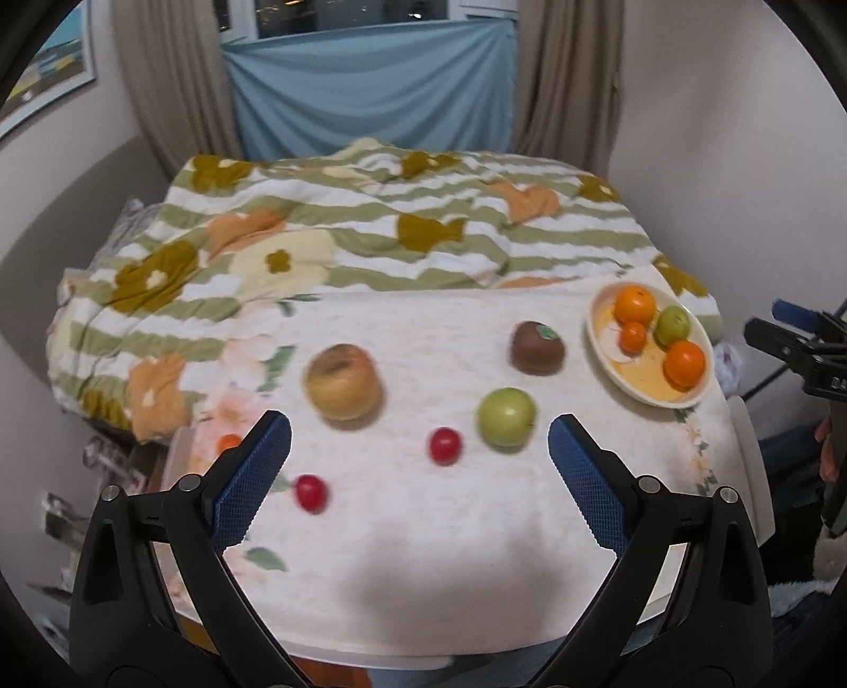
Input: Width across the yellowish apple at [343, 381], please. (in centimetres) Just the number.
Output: 6.8
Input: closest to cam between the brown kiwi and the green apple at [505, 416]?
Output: green apple
